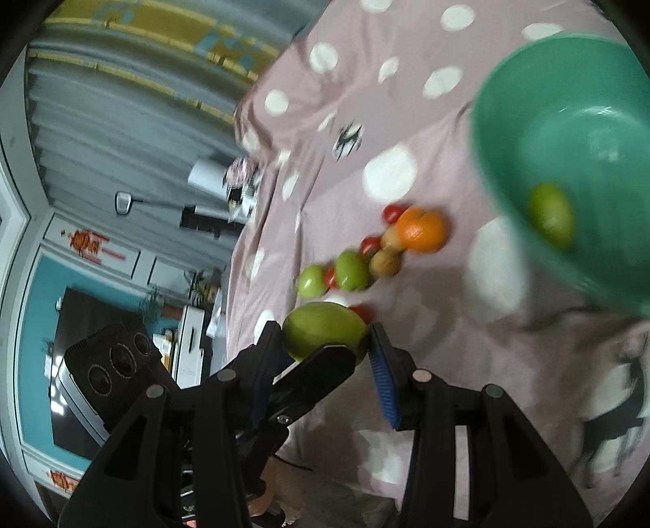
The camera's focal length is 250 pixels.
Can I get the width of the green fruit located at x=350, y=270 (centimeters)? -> My estimate is 3.5 centimeters.
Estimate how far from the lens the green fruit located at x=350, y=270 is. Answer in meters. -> It's about 0.247 meters away.
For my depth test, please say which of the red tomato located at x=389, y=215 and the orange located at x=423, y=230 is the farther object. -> That's the red tomato.
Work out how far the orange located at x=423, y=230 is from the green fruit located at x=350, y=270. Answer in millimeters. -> approx 86 millimeters
